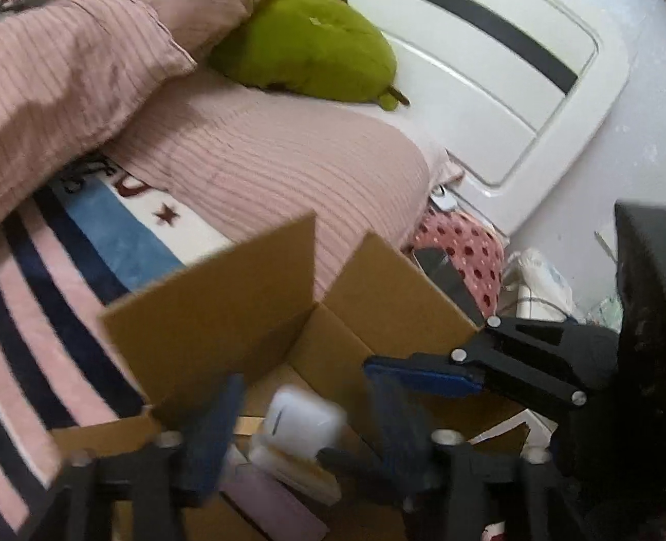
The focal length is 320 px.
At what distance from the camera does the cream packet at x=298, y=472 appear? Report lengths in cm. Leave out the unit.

18.9

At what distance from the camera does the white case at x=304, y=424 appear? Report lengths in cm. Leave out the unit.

17.3

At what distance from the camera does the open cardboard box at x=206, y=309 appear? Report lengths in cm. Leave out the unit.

14.4

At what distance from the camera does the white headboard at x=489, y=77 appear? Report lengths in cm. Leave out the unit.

45.3

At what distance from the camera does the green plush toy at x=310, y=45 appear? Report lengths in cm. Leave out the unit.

40.2

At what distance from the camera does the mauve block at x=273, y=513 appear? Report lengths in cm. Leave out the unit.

17.8

